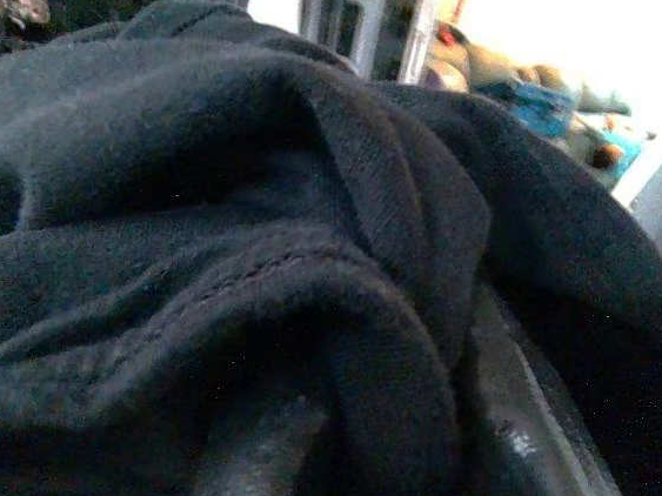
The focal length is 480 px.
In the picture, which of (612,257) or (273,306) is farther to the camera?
(612,257)

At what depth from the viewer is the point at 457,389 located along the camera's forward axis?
0.06 meters

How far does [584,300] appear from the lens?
82mm

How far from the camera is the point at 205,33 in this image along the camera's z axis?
3.57 inches

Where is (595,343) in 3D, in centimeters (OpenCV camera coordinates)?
(4.8, 1.7, 8.6)

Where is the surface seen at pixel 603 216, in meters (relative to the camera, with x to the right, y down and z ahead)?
(0.045, -0.005, 0.077)

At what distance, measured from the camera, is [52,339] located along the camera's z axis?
2.33 inches

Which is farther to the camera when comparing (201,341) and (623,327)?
(623,327)

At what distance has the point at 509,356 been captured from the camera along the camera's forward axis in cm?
6.2

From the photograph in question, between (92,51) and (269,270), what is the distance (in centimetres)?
4.9

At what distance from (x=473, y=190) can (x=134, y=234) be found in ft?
0.15

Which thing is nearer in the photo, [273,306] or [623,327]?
[273,306]

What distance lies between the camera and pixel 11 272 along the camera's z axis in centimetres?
6.1

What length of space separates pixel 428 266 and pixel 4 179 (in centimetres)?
5.9

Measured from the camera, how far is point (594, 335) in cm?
8.6

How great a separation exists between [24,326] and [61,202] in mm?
16

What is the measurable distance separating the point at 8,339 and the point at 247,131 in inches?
1.56

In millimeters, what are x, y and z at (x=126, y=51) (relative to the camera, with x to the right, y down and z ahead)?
(-31, -29, 71)

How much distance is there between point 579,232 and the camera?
79mm

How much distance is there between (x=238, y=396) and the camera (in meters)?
0.06

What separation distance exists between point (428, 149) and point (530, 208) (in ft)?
0.09
